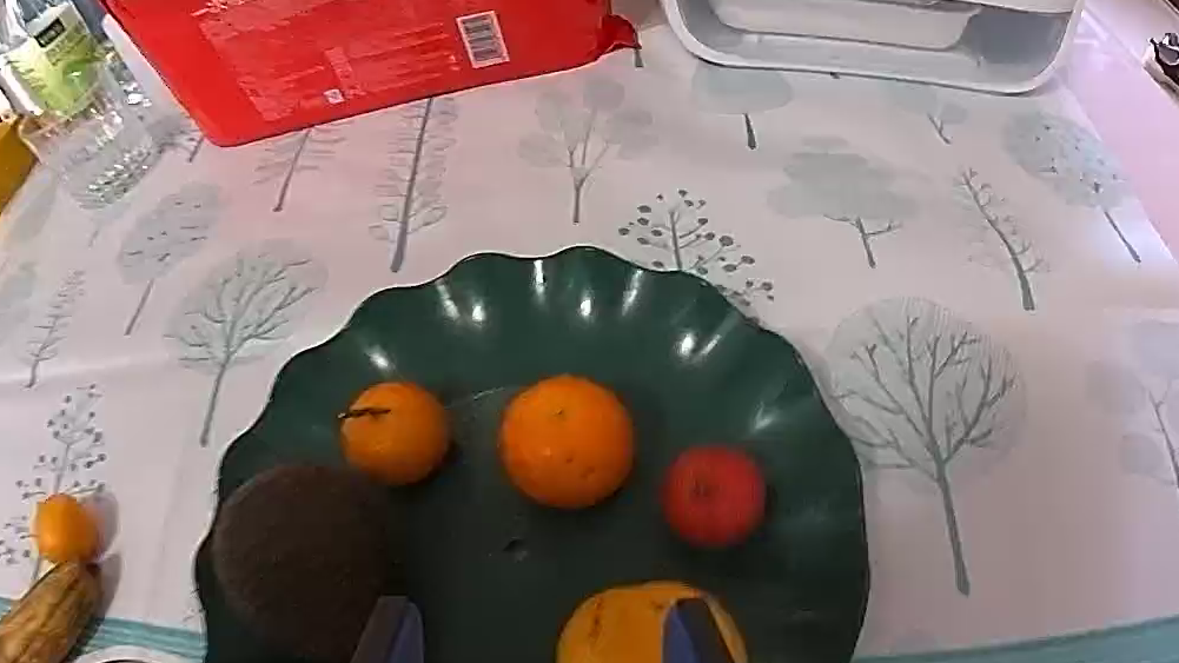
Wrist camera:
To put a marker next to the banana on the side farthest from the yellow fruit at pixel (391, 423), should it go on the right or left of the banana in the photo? left
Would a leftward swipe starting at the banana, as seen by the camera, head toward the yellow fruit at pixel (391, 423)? no
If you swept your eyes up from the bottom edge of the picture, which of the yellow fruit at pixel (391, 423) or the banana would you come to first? the banana
